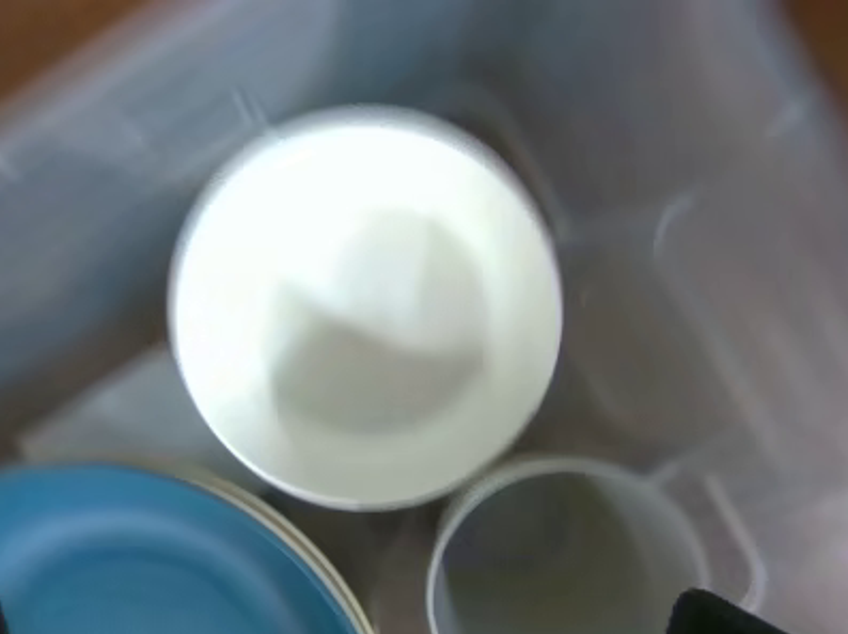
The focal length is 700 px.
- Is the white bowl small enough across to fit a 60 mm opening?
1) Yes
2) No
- 2)
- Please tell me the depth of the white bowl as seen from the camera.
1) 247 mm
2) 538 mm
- 1)
